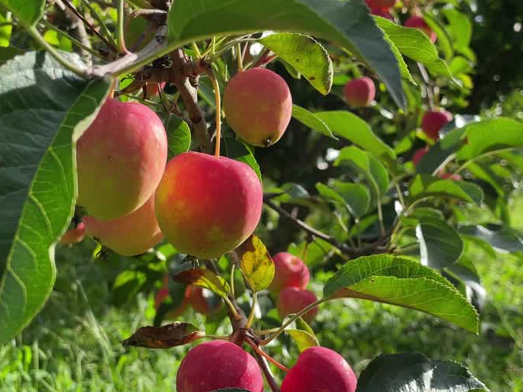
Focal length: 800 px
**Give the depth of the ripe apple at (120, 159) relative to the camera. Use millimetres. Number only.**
278

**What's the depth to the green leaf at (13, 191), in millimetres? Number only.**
236

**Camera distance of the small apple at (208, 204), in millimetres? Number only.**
310

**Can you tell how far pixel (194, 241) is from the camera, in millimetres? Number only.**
313

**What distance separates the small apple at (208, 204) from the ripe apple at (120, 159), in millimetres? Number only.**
44

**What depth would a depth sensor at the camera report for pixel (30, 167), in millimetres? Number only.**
240

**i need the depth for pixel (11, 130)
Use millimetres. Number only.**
245

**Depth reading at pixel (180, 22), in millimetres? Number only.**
262

